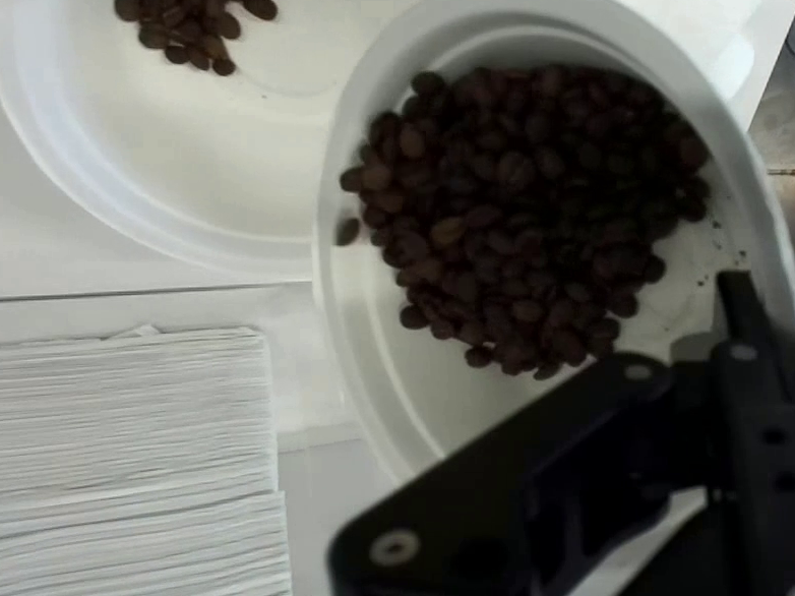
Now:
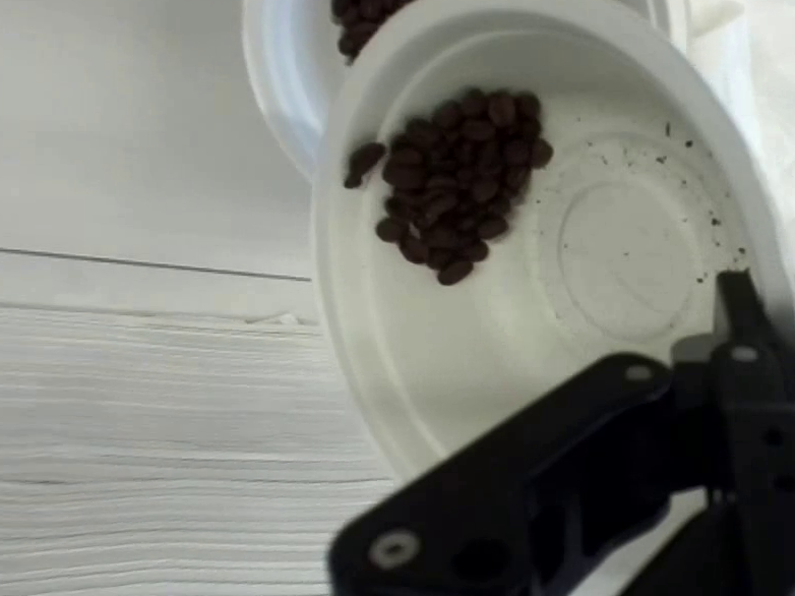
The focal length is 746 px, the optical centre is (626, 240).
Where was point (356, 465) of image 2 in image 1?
[231, 482]
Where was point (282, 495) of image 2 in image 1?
[155, 529]
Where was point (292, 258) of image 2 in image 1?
[137, 274]
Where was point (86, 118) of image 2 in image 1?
out of view
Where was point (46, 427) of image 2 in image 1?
out of view
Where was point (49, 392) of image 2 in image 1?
out of view
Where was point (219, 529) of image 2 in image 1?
[93, 574]
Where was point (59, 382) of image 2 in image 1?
out of view
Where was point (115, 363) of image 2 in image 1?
out of view
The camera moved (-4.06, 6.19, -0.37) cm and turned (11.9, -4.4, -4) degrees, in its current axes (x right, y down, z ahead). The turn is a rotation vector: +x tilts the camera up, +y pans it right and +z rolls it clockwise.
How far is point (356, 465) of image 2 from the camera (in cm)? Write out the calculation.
In image 1: (231, 482)
Lens distortion: small
With the camera's turn undone = (231, 482) rotated by (-11.9, 4.4, 4) degrees = (248, 625)
Parallax in y = 625 - 465 = 160 px
Pixels from centre = 625 - 240 = 385 px
Depth = (focal length * move down - pixels from centre * move ahead) / parallax = (746 * 6.19 - 385 * (-0.37)) / 160 = (4617.74 - (-142.45)) / 160 = 4760.19 / 160 = 29.8 cm
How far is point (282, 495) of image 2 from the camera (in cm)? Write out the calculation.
In image 1: (155, 529)
Lens distortion: small
With the camera's turn undone = (155, 529) rotated by (-11.9, 4.4, 4) degrees = (163, 671)
Parallax in y = 671 - 495 = 176 px
Pixels from centre = 671 - 240 = 431 px
Depth = (focal length * move down - pixels from centre * move ahead) / parallax = (746 * 6.19 - 431 * (-0.37)) / 176 = (4617.74 - (-159.47)) / 176 = 4777.21 / 176 = 27.1 cm
